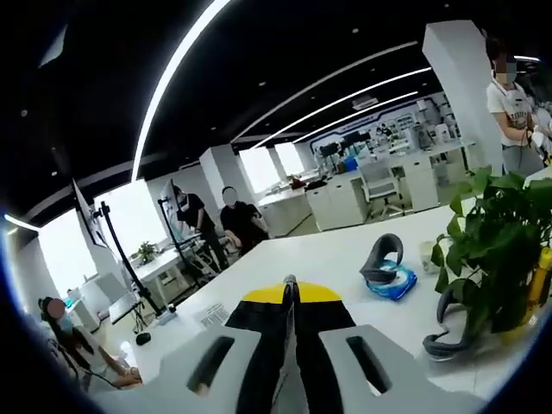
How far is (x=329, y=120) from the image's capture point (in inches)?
206.19

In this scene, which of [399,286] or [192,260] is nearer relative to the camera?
[399,286]

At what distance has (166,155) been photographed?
3.644 m

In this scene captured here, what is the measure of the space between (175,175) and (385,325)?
5.199m

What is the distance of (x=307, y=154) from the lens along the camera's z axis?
18.932 ft

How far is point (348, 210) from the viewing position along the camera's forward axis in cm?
261.2

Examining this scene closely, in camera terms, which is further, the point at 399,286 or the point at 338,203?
the point at 338,203

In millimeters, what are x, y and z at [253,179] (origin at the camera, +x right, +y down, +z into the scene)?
(-950, -594, 5106)

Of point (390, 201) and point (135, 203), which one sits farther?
point (135, 203)

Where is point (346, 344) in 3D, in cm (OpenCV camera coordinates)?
(2.2, 5.3, 4.9)

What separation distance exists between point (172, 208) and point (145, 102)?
1.626 meters

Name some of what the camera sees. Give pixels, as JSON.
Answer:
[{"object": "potted green plant", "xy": [500, 251]}]

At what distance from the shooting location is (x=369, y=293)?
1.456ft

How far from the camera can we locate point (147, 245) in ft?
8.205

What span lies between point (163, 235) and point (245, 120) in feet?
11.621

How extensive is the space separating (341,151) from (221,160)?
133.72 inches

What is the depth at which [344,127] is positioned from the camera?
5162 millimetres

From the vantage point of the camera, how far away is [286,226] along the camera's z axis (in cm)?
354.8
